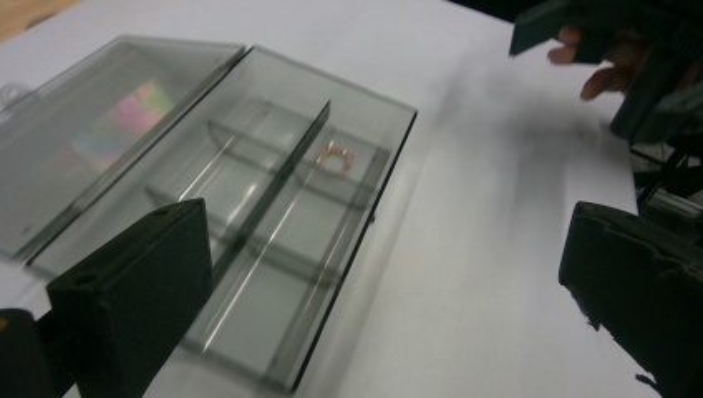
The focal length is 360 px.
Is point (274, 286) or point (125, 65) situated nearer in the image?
point (274, 286)

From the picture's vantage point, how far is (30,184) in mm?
211

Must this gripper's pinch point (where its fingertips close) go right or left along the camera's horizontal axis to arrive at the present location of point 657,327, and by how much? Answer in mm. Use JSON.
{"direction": "right", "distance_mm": 43}

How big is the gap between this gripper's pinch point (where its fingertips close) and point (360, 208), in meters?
0.128

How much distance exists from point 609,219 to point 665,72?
0.240 metres

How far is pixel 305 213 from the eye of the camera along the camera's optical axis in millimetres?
232

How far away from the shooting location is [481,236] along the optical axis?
246 millimetres

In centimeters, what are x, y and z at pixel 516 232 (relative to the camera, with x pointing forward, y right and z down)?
(25.3, 11.6, 2.4)

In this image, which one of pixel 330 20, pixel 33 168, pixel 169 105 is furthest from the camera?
pixel 330 20

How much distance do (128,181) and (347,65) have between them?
211 mm

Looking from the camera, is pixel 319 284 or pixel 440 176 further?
pixel 440 176

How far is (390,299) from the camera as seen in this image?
0.691 ft

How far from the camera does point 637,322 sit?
2.56 inches

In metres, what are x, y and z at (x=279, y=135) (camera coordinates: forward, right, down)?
(0.262, -0.053, -0.047)

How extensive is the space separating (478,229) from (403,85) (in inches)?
5.88

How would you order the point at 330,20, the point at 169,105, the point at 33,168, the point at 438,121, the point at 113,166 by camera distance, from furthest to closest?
the point at 330,20 > the point at 438,121 > the point at 169,105 > the point at 33,168 > the point at 113,166

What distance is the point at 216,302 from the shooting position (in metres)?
0.190

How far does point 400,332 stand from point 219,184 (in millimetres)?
143

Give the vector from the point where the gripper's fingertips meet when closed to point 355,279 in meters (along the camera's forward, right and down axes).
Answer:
(0.101, -0.007, 0.040)

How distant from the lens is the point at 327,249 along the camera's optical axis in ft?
0.723

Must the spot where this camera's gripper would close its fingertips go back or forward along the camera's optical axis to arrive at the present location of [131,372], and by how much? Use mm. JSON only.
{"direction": "back", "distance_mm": 54}

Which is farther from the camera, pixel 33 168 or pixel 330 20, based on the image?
pixel 330 20

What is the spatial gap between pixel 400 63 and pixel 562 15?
0.143 meters

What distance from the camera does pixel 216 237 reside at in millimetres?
209

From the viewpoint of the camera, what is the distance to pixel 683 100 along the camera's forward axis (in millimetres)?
171

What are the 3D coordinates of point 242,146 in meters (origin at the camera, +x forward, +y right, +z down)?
(0.248, -0.075, -0.036)

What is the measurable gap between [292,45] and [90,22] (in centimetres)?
17.0
